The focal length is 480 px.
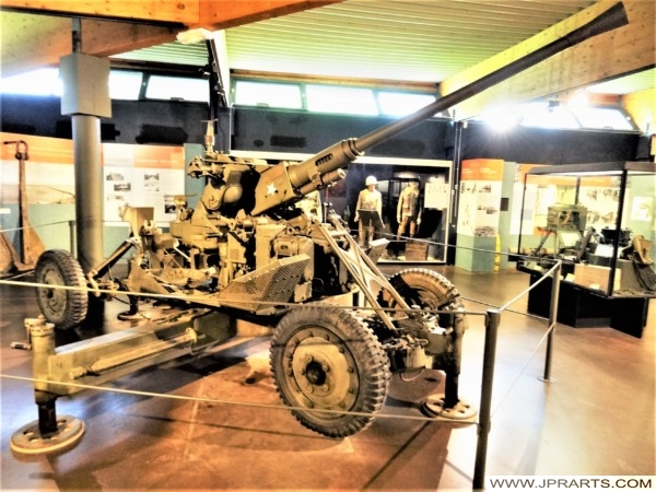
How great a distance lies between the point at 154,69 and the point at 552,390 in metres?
10.3

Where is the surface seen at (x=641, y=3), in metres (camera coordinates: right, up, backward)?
(3.63, 2.81, -5.52)

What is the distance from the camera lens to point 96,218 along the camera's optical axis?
22.4ft

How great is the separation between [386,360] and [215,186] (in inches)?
101

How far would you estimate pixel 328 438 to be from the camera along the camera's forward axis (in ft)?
11.2

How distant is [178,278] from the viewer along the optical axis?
489 cm

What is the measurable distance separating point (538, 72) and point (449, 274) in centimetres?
431

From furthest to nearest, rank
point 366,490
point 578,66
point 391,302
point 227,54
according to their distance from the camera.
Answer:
point 227,54, point 578,66, point 391,302, point 366,490

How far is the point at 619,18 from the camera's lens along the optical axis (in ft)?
9.53

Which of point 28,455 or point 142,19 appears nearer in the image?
point 28,455

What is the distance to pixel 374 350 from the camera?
10.5 feet

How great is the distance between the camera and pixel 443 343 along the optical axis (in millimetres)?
3602

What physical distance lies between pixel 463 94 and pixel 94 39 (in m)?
5.28

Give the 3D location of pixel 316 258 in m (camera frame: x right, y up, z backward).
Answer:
(-0.11, -0.12, -4.49)

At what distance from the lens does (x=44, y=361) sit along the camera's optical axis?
10.5 feet

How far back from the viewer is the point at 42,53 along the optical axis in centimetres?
705

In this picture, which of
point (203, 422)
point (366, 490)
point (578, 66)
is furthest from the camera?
point (578, 66)

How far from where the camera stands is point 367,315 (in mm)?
4297

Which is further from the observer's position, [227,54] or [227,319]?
[227,54]

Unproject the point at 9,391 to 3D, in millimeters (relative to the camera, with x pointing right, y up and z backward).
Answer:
(-2668, -1222, -3988)

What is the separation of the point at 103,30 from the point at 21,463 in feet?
17.7

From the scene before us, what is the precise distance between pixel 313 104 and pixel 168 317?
8030mm

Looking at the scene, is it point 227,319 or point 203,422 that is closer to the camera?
point 203,422
